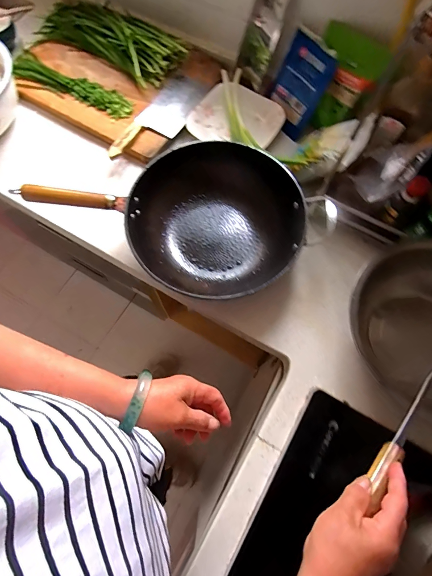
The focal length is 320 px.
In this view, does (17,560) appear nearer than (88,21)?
Yes

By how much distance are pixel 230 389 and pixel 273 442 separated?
776 mm

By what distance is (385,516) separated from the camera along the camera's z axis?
29.4 cm

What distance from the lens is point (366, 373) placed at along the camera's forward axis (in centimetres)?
55.8

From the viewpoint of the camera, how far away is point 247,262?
0.64 meters

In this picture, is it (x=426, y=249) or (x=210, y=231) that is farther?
(x=210, y=231)

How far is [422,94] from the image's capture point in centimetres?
54.5

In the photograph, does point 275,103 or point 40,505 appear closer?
point 40,505

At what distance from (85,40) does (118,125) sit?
27.5 cm

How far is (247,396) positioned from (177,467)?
0.38 metres

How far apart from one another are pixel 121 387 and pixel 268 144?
61.9 cm

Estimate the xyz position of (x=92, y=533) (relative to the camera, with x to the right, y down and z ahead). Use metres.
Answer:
(-0.080, 0.160, 0.208)

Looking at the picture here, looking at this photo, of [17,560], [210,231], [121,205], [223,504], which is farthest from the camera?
[210,231]

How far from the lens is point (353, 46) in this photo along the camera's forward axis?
0.66 m

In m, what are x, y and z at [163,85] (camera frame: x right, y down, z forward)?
(-0.127, -0.488, 0.774)

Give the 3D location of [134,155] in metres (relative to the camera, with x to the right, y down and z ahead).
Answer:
(-0.185, -0.299, 0.727)

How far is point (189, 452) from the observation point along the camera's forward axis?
4.147ft

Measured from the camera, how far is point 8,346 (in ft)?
1.05

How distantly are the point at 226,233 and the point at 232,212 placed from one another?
0.05 metres

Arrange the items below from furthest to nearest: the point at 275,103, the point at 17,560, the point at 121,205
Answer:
1. the point at 275,103
2. the point at 121,205
3. the point at 17,560

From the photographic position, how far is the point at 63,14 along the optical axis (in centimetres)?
83.3

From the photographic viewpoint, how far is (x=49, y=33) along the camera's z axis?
85.1 centimetres

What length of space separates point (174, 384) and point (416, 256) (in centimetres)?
44.1
